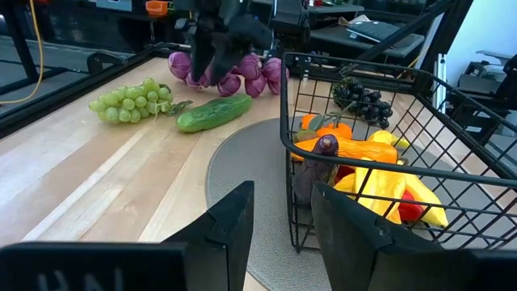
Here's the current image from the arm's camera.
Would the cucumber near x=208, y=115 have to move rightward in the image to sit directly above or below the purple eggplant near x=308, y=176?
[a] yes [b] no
a

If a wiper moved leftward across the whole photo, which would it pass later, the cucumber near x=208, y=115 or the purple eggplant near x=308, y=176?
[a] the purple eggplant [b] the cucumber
b

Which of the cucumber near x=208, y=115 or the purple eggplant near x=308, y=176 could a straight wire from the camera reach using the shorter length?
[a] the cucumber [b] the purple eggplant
b

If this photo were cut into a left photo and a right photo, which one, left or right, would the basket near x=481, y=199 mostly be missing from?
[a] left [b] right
a

